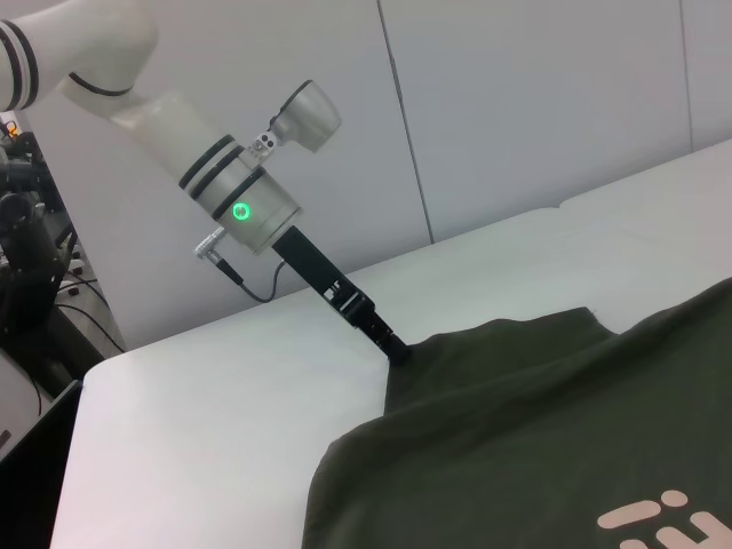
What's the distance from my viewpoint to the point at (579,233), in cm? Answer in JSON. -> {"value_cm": 78.7}
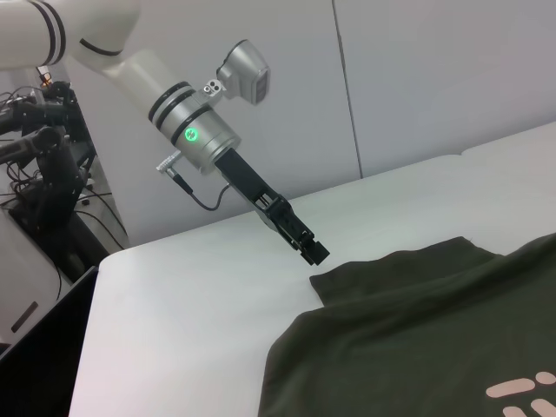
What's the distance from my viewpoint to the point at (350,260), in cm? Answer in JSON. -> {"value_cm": 62.9}
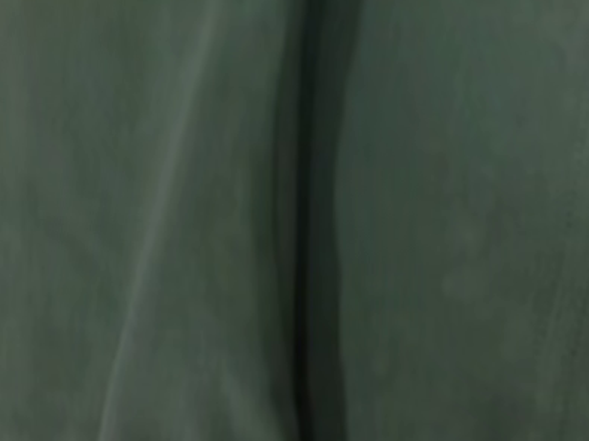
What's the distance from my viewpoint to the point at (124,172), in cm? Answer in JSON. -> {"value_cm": 24.2}
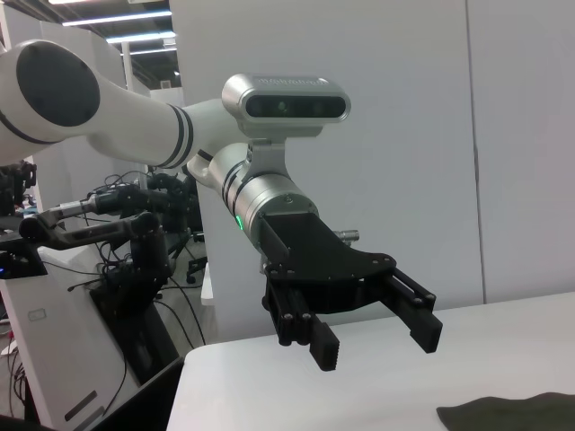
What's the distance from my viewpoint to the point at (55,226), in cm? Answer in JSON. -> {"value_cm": 153.4}
